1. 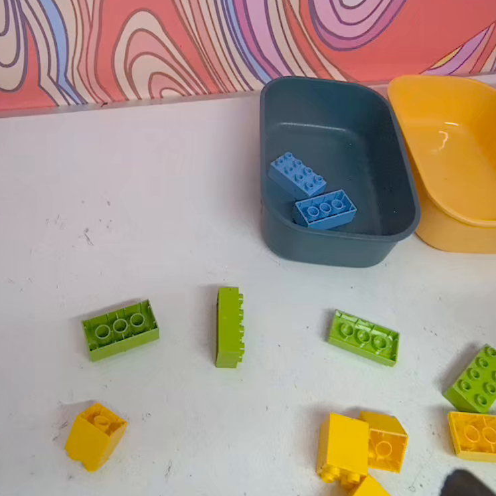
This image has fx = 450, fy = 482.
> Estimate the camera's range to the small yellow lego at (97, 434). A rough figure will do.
35 centimeters or so.
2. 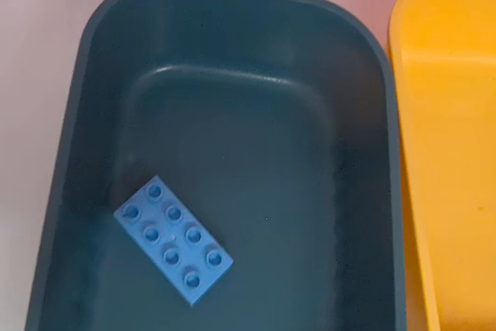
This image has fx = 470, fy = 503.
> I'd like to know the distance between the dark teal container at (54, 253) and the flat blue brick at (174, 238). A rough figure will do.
Estimated: 7 centimeters.
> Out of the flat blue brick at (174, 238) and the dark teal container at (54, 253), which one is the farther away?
The flat blue brick, it's more distant.
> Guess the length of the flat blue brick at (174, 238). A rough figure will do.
Maybe 6 centimeters.
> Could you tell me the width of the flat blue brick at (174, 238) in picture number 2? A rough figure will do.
About 3 centimeters across.
